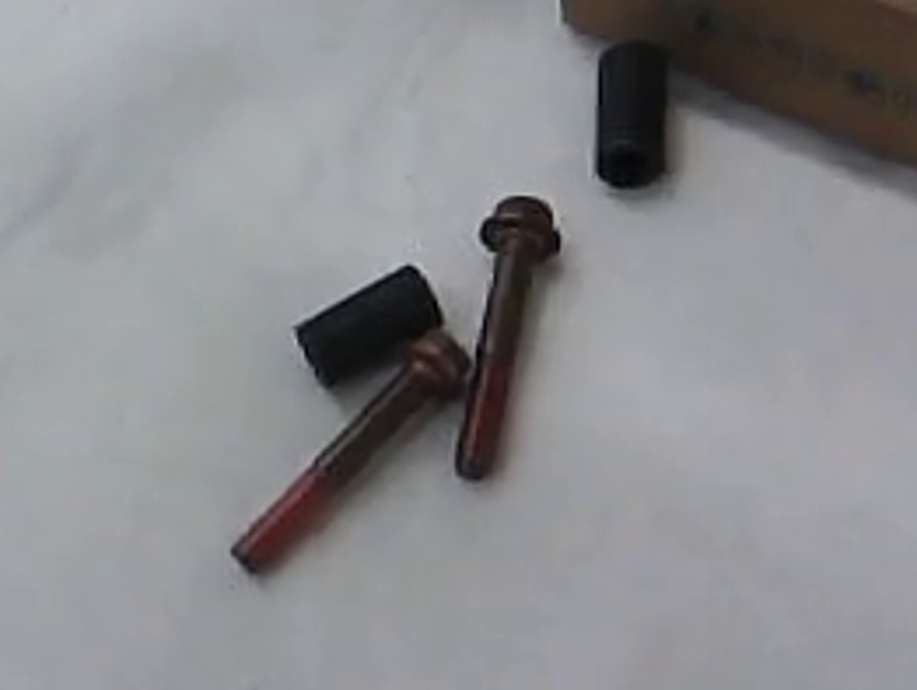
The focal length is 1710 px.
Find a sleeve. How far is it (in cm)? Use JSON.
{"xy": [369, 323], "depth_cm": 41.6}
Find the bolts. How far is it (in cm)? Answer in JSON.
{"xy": [344, 457], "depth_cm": 40.6}
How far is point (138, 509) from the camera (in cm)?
42.2
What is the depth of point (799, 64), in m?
0.418
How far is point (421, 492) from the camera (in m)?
0.409
